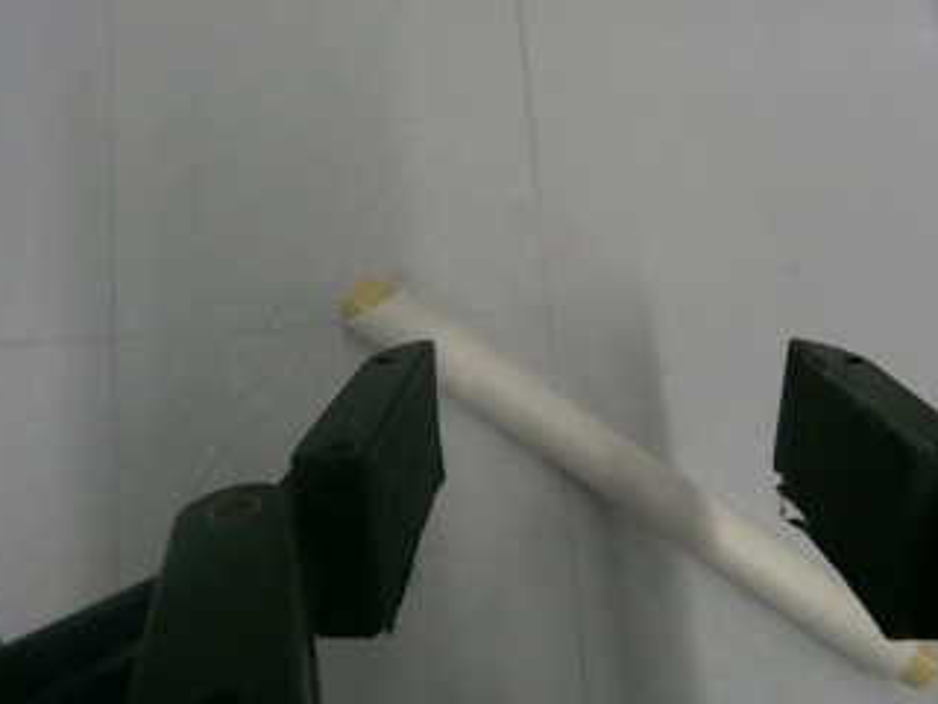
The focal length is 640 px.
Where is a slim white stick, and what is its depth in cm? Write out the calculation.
Location: (391, 318)
Opposite edges: (627, 508), (657, 462)
Size in pixels = sqrt((657 - 627)^2 + (508 - 462)^2) = 55 px
Physical size ≈ 1.3 cm
Depth = focal length * physical size / size in pixels = 640 * 1.3 / 55 = 15.1 cm
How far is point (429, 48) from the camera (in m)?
0.15
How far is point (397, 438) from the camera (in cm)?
7.9
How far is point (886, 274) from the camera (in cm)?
15.8
